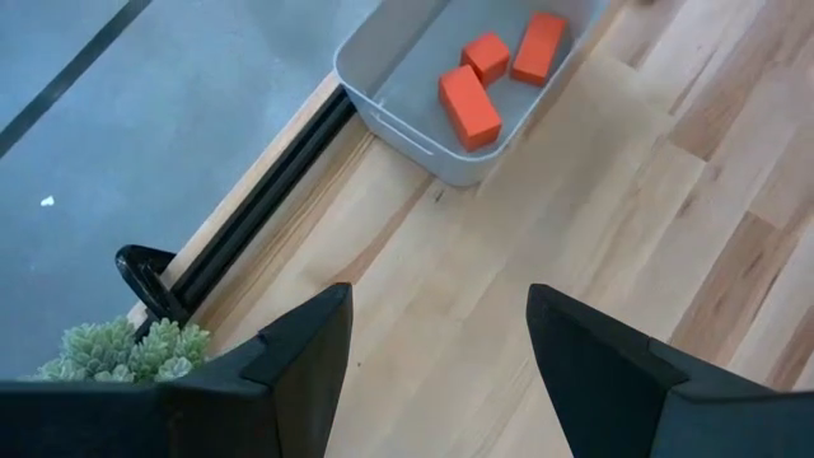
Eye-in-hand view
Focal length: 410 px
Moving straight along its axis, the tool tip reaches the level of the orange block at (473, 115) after 241 millimeters.
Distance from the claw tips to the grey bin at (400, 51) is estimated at 309 millimeters.
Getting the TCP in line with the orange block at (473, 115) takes 40 millimeters right and 32 millimeters up.
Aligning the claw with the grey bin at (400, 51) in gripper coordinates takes 20 millimeters left and 82 millimeters up.
